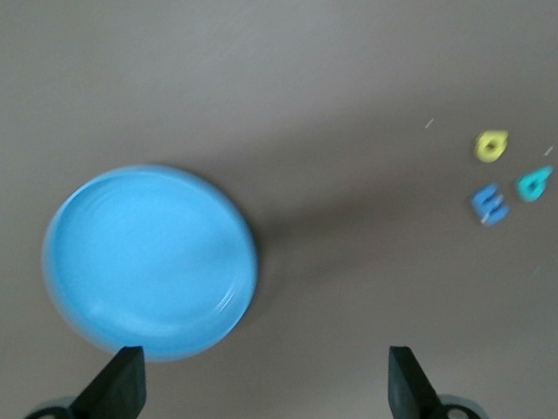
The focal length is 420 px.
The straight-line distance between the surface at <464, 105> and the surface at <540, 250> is 17.7 centimetres.
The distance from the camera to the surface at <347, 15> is 36.1 centimetres.
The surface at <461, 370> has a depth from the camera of 46.5 centimetres.
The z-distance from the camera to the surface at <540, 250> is 42.4 centimetres.
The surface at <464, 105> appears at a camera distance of 38.3 centimetres.
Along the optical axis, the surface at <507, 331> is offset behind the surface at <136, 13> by 8.9 centimetres.
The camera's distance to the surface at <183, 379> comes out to 47.0 centimetres.
